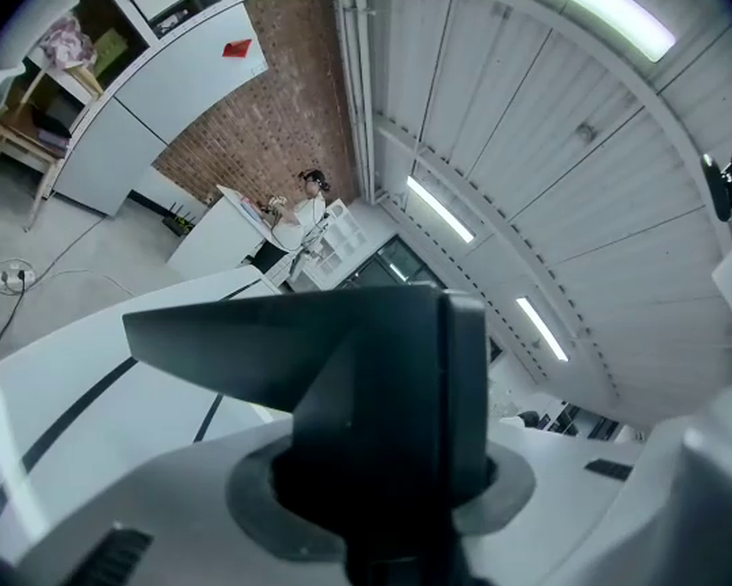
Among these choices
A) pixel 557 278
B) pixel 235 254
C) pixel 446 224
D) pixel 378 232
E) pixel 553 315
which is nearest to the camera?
pixel 235 254

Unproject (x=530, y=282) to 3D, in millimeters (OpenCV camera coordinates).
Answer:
(2426, -196, 2539)

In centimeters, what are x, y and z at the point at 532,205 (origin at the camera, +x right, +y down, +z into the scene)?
(179.2, -100.2, 179.6)

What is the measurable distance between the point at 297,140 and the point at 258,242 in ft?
5.643

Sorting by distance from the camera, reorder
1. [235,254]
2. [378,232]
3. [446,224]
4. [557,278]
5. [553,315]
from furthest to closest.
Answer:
[378,232]
[446,224]
[553,315]
[557,278]
[235,254]

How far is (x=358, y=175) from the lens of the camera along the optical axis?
376.1 centimetres

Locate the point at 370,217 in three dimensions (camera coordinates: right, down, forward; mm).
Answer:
(94, -1628, 4338)

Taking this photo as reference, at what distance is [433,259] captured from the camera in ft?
13.820

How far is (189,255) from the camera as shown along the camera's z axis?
1.400 meters

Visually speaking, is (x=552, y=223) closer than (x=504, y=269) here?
Yes

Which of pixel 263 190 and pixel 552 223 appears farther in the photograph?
pixel 263 190

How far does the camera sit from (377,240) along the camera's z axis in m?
4.276

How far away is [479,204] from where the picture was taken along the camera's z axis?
229.1cm

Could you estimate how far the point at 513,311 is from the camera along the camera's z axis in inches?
133.59

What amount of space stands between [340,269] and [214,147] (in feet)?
9.358

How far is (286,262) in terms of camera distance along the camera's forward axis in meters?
3.084

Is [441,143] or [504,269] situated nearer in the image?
[441,143]

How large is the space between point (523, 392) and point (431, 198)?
14.840ft

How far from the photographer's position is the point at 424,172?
2.910 m

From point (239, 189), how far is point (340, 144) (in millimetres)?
1665

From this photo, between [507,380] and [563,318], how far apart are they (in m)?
2.370

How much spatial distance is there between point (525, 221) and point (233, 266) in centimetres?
309.6

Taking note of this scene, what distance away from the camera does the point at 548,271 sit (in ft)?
6.960
